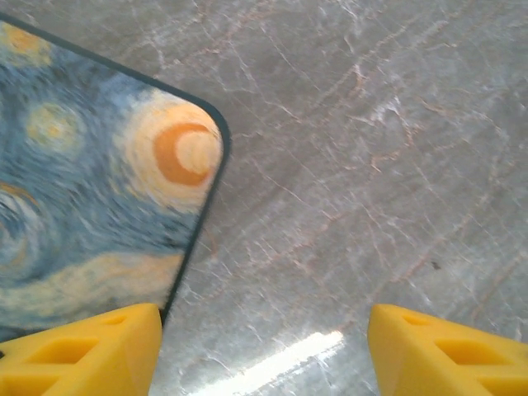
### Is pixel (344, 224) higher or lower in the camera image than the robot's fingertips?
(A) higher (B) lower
(A) higher

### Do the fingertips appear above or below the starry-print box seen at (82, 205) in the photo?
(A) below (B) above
(A) below

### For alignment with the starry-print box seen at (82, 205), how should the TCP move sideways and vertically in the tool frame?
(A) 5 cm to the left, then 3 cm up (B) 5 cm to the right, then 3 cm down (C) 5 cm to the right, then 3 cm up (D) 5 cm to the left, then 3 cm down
(A) 5 cm to the left, then 3 cm up

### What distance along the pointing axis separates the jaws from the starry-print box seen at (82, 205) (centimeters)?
1 cm

